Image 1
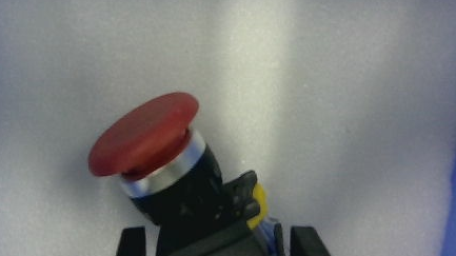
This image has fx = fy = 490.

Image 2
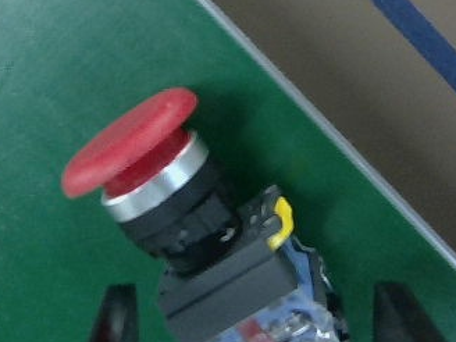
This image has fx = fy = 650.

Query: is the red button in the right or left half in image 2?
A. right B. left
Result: B.
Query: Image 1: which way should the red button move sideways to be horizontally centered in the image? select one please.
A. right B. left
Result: A.
